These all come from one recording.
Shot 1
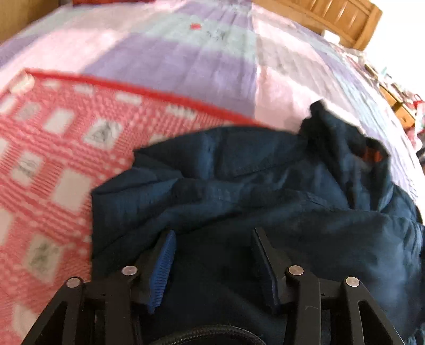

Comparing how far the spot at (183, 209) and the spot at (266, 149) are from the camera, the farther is the spot at (266, 149).
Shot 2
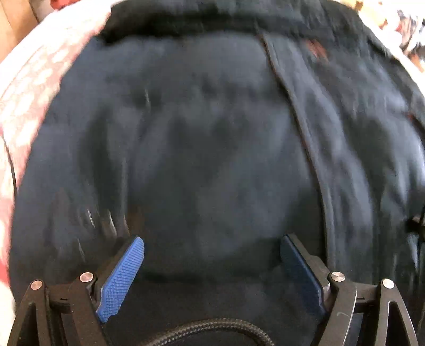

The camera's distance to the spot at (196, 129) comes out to 0.132 m.
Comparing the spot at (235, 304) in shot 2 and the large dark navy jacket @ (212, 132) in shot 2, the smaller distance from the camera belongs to the spot at (235, 304) in shot 2.
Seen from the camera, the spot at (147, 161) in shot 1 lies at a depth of 0.142 m.
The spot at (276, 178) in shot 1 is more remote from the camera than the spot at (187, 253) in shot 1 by 0.037 m.
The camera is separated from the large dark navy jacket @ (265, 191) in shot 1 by 0.134 m.
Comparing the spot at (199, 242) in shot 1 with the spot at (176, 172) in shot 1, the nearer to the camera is the spot at (199, 242) in shot 1.
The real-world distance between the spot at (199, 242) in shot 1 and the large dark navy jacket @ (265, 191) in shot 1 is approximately 0.066 m.
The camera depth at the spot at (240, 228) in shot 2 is 0.113 m.
